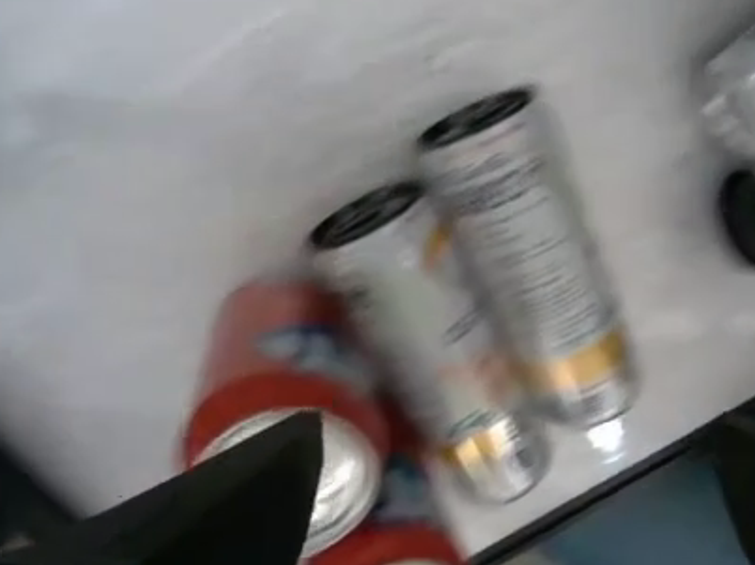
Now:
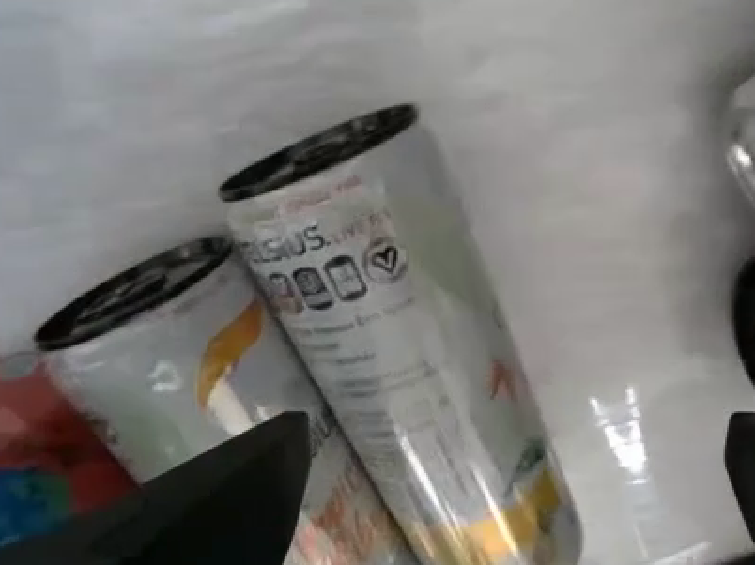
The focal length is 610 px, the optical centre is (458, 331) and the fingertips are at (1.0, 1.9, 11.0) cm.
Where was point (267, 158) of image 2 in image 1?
[431, 129]
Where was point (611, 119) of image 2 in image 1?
[630, 90]
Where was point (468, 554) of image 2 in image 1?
[578, 375]
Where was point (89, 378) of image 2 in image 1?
[362, 262]
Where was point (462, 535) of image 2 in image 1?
[574, 362]
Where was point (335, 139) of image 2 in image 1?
[483, 110]
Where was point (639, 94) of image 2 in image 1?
[645, 73]
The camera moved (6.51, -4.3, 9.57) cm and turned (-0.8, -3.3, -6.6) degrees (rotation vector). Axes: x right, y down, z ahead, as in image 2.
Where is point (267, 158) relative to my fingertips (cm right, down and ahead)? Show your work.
In image 1: (431, 129)
Lens distortion: small
Corrected for the turn = (431, 129) rotated by (0.8, 3.3, 6.6) degrees = (490, 120)
Shift in x = 490 - 267 = 223 px
Pixels from centre = 490 - 458 = 32 px
Depth = (focal length * move right - pixels from centre * move ahead) / shift = (610 * 6.51 - 32 * 9.57) / 223 = (3971.1 - 306.24) / 223 = 3664.86 / 223 = 16.4 cm
Right of the camera = (x - centre x) * depth / focal length = (267 - 458) * 16.4 / 610 = -5.1 cm
Down from the camera = (y - centre y) * depth / focal length = (158 - 331) * 16.4 / 610 = -4.7 cm
From the fingertips = (right, down, depth) - fingertips = (-5.1, -4.7, 16.4) - (1.0, 1.9, 11.0) = (-6.1, -6.6, 5.4) cm
Between the fingers? no
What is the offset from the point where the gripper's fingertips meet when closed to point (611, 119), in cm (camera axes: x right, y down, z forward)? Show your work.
In image 1: (630, 90)
Lens distortion: small
Corrected for the turn = (630, 90) rotated by (0.8, 3.3, 6.6) degrees = (698, 99)
Shift in x = 698 - 611 = 87 px
Pixels from centre = 698 - 458 = 240 px
Depth = (focal length * move right - pixels from centre * move ahead) / shift = (610 * 6.51 - 240 * 9.57) / 87 = (3971.1 - 2296.8) / 87 = 1674.3 / 87 = 19.2 cm
Right of the camera = (x - centre x) * depth / focal length = (611 - 458) * 19.2 / 610 = 4.8 cm
Down from the camera = (y - centre y) * depth / focal length = (119 - 331) * 19.2 / 610 = -6.7 cm
From the fingertips = (right, down, depth) - fingertips = (4.8, -6.7, 19.2) - (1.0, 1.9, 11.0) = (3.8, -8.6, 8.2) cm
Between the fingers? no
